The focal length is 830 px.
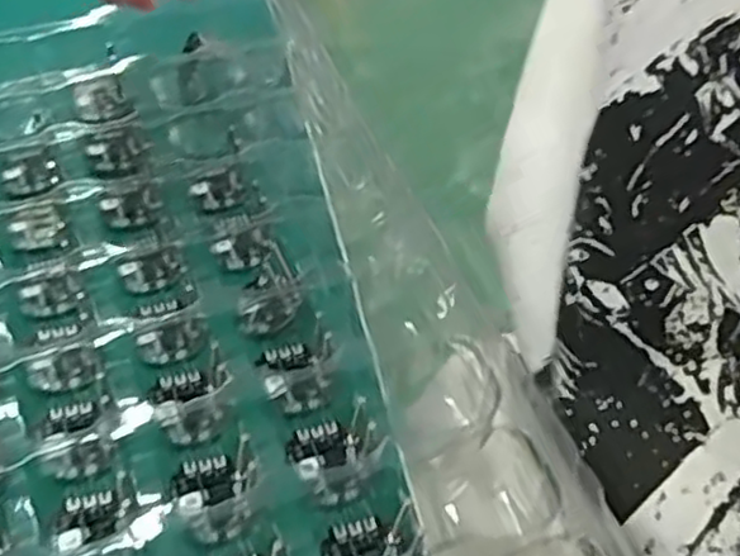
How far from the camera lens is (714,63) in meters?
0.22

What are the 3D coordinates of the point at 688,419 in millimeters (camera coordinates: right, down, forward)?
(94, 43, 252)

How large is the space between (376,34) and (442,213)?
43.4 centimetres

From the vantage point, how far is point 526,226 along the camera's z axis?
290 mm

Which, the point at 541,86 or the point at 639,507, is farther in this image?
the point at 541,86

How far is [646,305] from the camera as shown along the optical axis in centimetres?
24.1

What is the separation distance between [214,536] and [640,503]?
13.3cm

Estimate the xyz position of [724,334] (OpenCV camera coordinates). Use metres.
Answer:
(0.100, 0.017, 0.242)

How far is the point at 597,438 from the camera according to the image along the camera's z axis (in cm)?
26.0

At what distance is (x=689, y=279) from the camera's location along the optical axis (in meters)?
0.24

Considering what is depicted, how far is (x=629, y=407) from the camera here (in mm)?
257

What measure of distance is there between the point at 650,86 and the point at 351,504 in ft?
0.43

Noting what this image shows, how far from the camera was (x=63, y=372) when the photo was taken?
0.777 feet

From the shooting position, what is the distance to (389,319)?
259 mm

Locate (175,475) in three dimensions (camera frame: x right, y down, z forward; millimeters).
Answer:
(-53, 54, 217)

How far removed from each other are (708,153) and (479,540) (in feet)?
0.38

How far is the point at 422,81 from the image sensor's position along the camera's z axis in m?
1.58

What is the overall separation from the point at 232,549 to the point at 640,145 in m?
0.15
